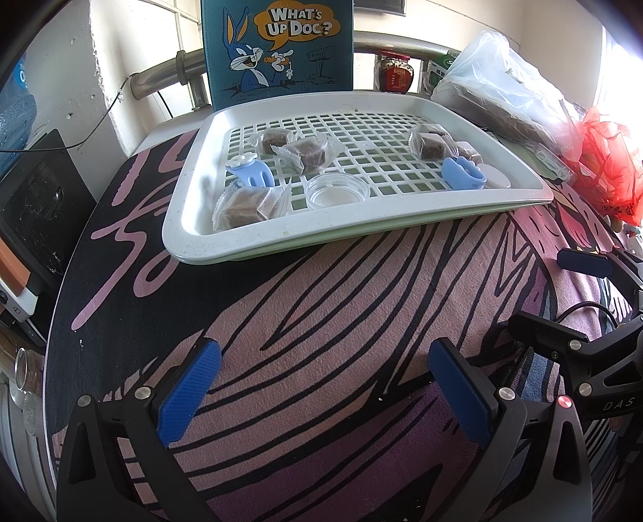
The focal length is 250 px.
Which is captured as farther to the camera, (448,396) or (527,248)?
(527,248)

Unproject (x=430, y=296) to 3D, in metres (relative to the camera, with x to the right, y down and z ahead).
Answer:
(0.060, 0.015, 0.129)

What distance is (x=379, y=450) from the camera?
0.083 metres

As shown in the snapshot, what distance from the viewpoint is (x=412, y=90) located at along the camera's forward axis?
1.501 ft

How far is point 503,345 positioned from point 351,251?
10.9 cm

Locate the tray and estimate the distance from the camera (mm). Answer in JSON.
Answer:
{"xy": [193, 225], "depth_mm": 125}

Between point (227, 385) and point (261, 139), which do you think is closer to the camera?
point (227, 385)

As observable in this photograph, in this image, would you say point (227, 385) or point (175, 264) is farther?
point (175, 264)

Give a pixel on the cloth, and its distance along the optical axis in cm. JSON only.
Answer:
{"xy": [322, 305], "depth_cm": 12.7}

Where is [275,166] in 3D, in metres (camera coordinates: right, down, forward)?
(-0.039, -0.085, 0.188)

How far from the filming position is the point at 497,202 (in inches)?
4.87

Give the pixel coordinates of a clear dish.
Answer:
[336, 192]

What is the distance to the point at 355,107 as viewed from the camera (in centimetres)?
27.5

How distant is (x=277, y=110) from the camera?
0.845 ft

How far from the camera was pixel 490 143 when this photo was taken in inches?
7.99

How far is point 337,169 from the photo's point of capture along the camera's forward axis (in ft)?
0.610

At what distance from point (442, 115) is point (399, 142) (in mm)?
124

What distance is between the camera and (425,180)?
177 mm

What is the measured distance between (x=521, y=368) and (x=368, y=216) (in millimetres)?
122

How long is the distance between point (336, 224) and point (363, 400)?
3.14 inches
